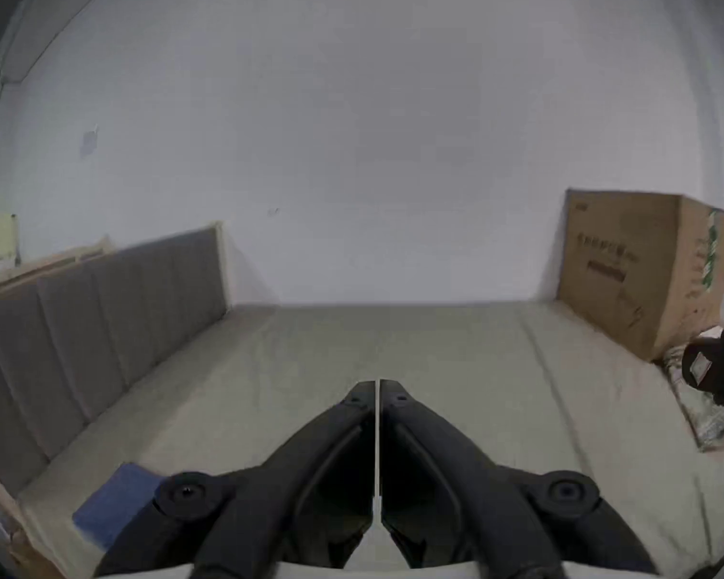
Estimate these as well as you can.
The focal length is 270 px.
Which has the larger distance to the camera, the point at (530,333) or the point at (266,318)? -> The point at (266,318)
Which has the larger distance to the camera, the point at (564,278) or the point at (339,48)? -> The point at (564,278)
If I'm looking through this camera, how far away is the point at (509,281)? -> 41.7 inches
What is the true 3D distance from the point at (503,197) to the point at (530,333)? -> 21.6 inches
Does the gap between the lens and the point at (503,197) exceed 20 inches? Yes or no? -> Yes
